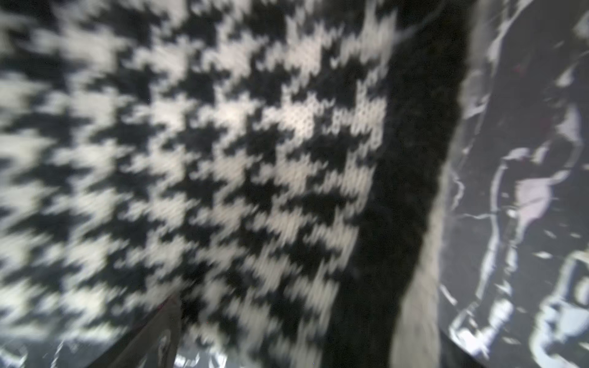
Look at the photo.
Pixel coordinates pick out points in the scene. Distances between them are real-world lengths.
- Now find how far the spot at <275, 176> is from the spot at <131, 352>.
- 73 mm.
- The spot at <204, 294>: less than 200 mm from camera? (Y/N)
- Y.
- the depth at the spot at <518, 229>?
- 96 mm.
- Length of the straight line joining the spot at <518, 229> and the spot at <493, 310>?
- 40 mm.
